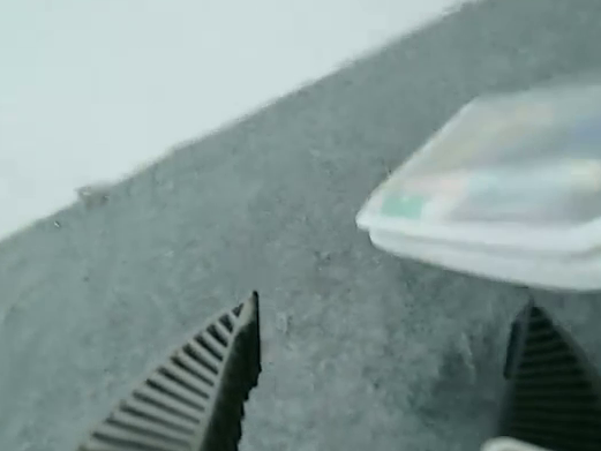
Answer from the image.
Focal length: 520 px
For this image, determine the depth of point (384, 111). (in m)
0.372 m
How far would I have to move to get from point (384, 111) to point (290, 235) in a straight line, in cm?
11.6 cm
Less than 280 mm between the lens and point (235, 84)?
No
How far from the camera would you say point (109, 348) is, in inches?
13.9 in
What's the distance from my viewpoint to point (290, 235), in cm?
34.1 cm
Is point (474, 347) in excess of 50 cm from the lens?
No
